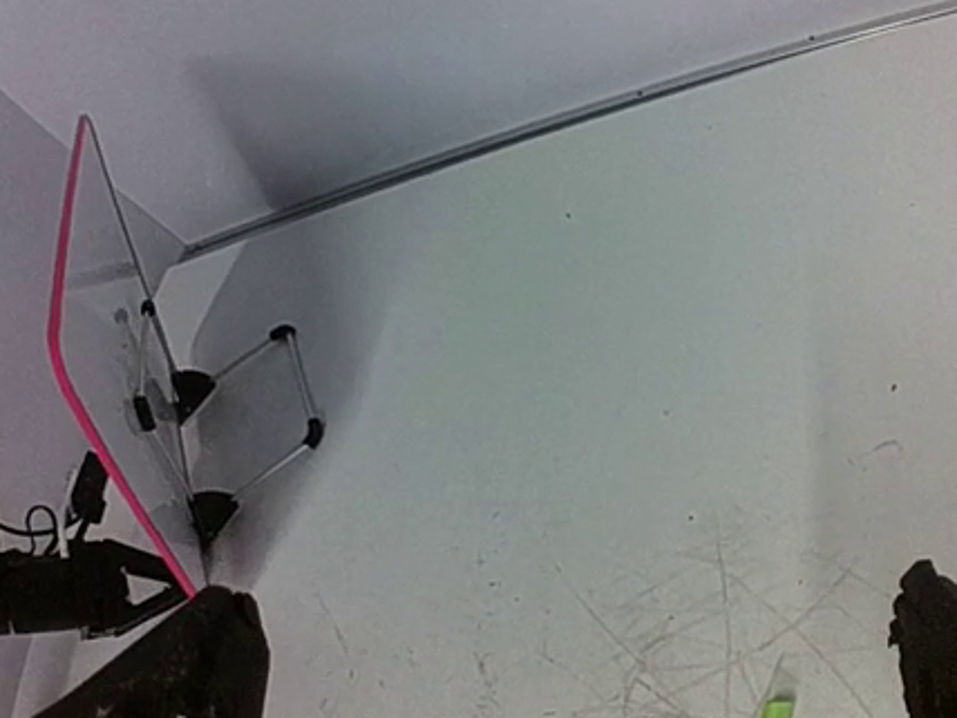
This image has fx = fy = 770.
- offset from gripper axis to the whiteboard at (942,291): Right by 20.0 cm / down by 10.4 cm.
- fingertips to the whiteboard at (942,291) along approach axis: 27.3 cm.
